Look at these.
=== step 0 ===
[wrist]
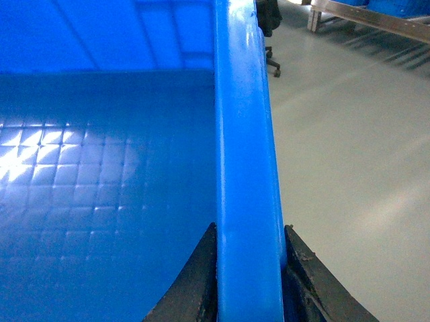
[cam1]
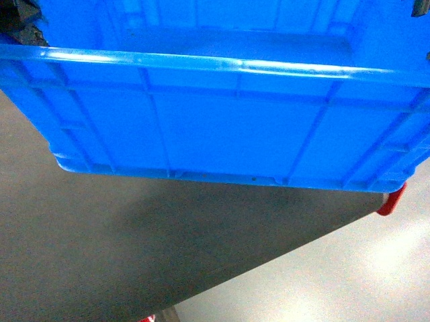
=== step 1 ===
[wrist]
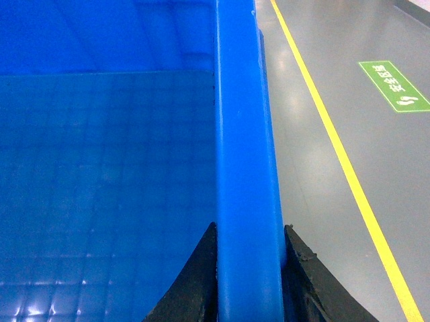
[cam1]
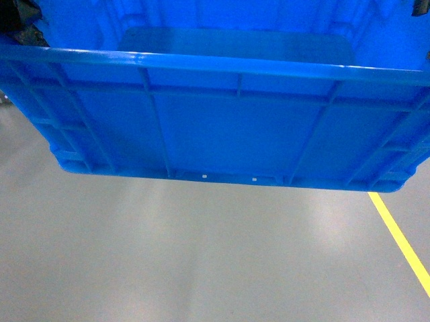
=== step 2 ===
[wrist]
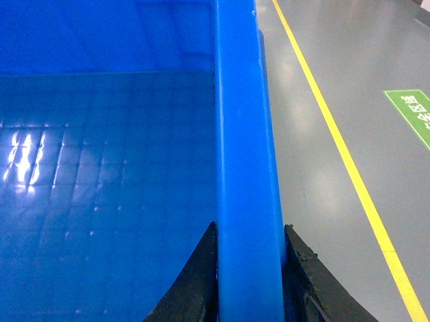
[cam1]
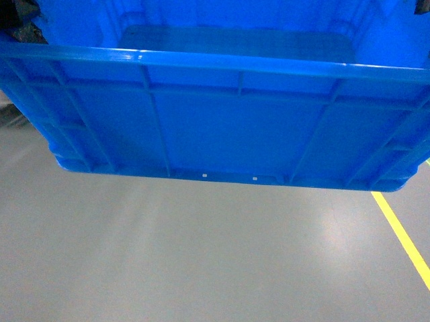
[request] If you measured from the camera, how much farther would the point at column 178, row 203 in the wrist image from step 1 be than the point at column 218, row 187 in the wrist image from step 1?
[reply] 15.9cm
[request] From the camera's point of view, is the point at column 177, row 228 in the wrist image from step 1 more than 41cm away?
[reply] no
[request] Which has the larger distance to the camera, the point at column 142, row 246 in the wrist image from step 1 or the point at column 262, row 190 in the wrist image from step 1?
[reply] the point at column 142, row 246 in the wrist image from step 1
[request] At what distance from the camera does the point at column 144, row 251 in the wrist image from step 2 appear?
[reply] 21.8cm
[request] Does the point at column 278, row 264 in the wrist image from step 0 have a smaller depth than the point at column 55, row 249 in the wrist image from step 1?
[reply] yes
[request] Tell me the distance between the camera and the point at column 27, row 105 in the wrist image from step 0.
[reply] 27.6cm
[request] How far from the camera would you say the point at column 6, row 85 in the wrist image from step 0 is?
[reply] 28.5cm
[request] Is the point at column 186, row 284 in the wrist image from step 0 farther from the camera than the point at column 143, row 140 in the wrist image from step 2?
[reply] no
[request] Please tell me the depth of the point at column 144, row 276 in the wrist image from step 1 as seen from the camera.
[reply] 21.2cm
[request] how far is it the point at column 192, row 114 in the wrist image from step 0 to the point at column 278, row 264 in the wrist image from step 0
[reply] 21.1cm
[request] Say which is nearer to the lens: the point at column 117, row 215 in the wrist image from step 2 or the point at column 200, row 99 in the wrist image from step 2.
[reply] the point at column 117, row 215 in the wrist image from step 2
